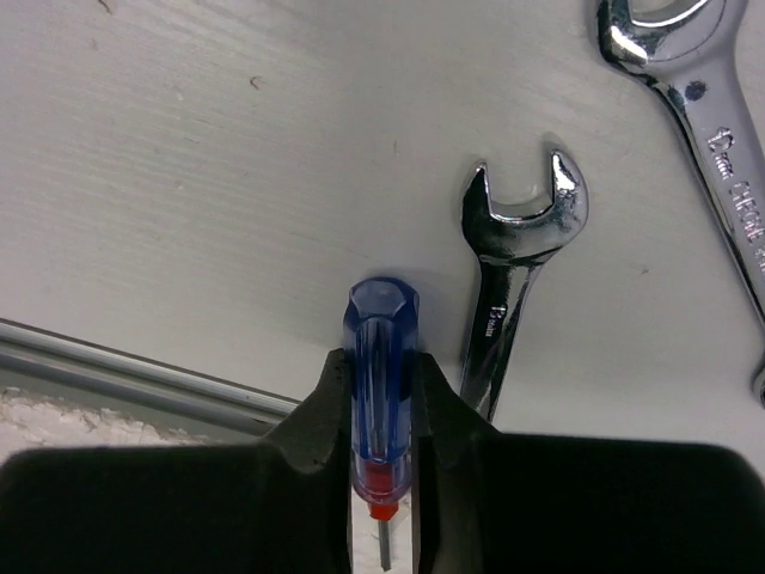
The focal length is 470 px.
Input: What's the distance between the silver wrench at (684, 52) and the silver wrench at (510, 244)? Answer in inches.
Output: 2.0
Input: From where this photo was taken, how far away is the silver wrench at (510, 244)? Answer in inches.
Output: 4.5
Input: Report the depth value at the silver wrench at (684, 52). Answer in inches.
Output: 3.4
